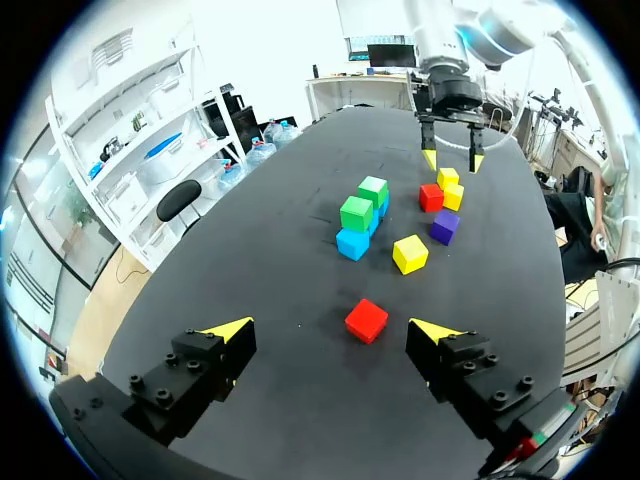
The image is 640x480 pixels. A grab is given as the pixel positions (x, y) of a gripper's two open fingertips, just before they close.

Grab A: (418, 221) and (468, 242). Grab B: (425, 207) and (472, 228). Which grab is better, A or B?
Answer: A

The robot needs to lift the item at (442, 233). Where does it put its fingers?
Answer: [[427, 224], [460, 240]]

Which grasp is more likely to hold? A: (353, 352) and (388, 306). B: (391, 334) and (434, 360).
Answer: A

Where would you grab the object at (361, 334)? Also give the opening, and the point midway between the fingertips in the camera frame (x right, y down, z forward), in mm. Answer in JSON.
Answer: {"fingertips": [[346, 311], [388, 339]], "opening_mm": 54, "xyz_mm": [38, 83, 202]}

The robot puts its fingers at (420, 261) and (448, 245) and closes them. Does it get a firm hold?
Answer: No

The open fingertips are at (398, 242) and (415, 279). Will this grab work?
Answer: Yes

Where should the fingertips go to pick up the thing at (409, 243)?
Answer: [[394, 237], [422, 285]]

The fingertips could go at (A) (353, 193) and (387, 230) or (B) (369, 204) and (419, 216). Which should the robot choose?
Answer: A

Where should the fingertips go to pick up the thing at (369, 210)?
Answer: [[333, 221], [394, 209]]

